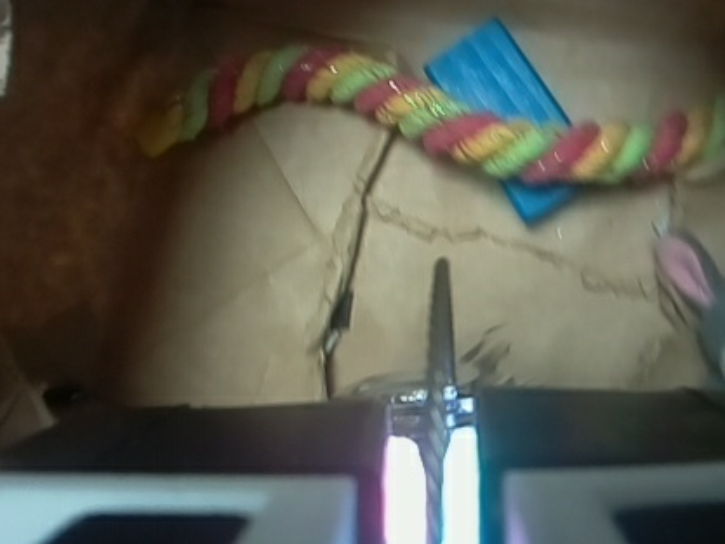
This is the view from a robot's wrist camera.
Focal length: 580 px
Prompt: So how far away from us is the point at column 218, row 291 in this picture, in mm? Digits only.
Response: 215

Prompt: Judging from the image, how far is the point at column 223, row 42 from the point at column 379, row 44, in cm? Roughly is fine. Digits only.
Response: 6

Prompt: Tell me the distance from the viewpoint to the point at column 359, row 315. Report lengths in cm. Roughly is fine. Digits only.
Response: 21

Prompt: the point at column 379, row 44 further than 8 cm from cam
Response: Yes

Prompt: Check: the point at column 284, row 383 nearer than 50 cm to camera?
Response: Yes

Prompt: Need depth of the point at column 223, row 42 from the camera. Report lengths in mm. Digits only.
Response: 213

